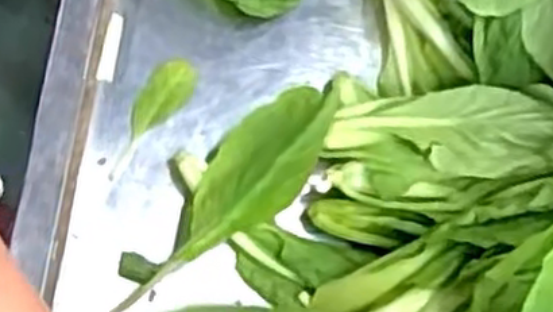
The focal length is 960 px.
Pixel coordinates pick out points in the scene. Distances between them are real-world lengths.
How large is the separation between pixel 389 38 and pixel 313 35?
0.126 feet

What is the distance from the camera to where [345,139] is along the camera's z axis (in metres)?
0.453

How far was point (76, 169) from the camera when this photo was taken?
0.457 m

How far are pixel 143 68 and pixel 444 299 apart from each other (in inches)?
7.17

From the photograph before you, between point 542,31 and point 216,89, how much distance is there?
0.154 meters

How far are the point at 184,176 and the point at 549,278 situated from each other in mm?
174

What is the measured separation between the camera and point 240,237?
456 mm

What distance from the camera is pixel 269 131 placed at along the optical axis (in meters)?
0.452

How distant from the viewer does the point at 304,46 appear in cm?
49.9

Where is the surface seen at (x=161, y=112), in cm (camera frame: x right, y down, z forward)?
(-5.7, -2.1, 47.5)

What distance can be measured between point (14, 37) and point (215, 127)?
0.991 meters

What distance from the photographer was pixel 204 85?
0.483 meters

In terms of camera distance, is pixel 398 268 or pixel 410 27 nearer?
pixel 398 268

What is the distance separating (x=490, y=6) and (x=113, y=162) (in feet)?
0.621

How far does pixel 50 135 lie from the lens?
17.28 inches

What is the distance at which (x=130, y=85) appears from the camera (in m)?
0.479

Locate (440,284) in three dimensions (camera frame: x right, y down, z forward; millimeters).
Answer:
(68, 54, 418)

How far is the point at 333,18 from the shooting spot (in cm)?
50.8

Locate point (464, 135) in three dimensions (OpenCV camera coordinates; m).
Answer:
(0.081, -0.009, 0.433)
